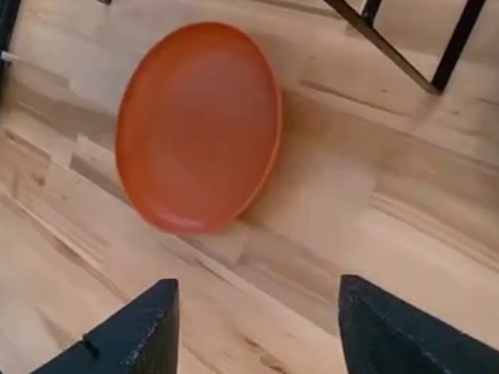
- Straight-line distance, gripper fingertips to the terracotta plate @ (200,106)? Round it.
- 37 cm
